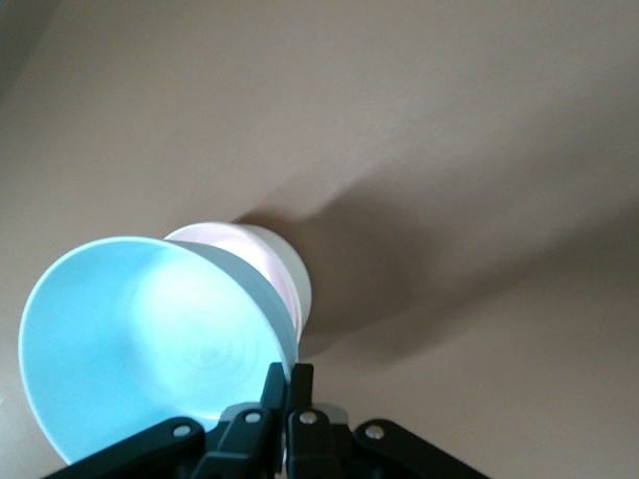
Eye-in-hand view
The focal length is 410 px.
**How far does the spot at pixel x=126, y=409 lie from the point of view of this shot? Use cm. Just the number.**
18.6

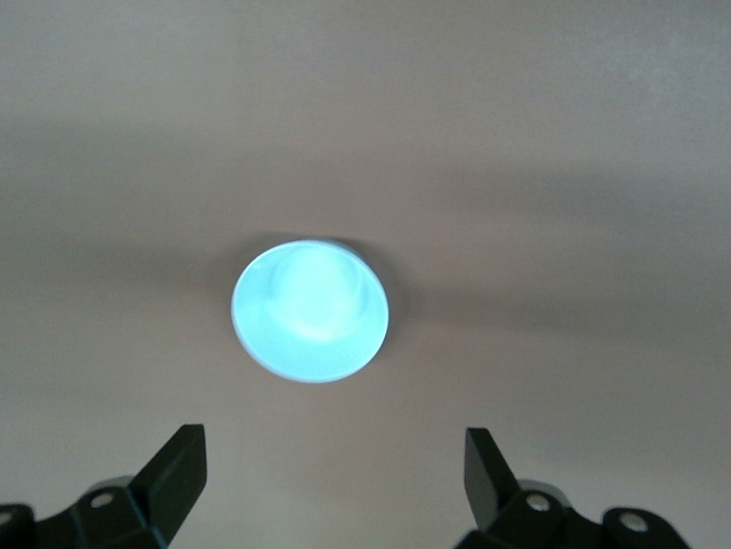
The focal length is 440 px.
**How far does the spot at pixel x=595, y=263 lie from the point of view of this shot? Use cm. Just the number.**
35.7

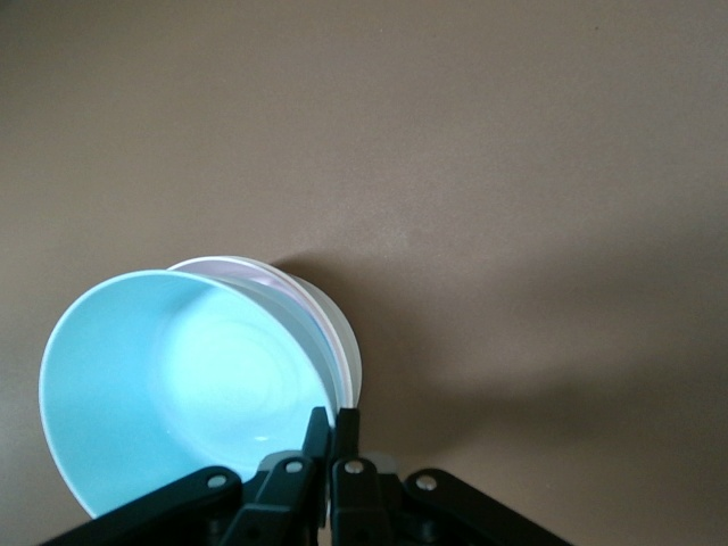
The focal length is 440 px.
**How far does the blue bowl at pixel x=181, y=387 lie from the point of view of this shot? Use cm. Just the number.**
19.8

